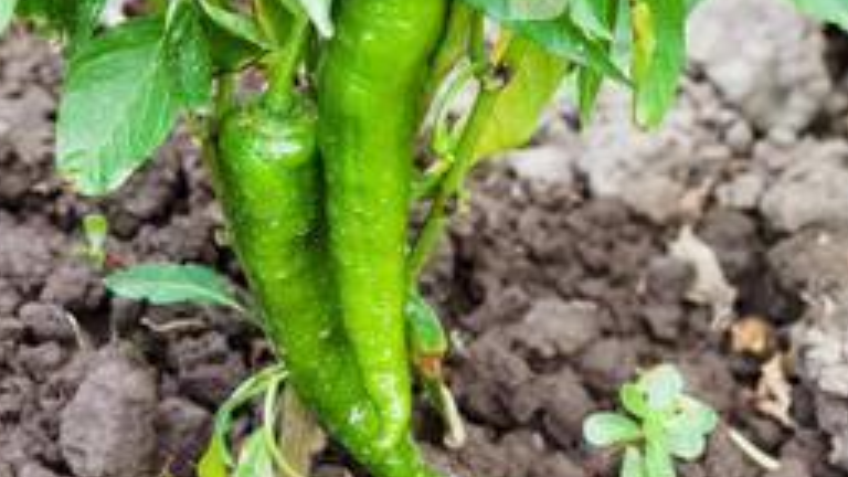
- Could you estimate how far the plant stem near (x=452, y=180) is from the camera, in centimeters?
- 77.6 centimeters
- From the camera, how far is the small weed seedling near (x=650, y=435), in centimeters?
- 80.1 centimeters
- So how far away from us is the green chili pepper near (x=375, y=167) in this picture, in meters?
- 0.724 meters
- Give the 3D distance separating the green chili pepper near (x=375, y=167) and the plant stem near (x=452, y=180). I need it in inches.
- 2.2 inches
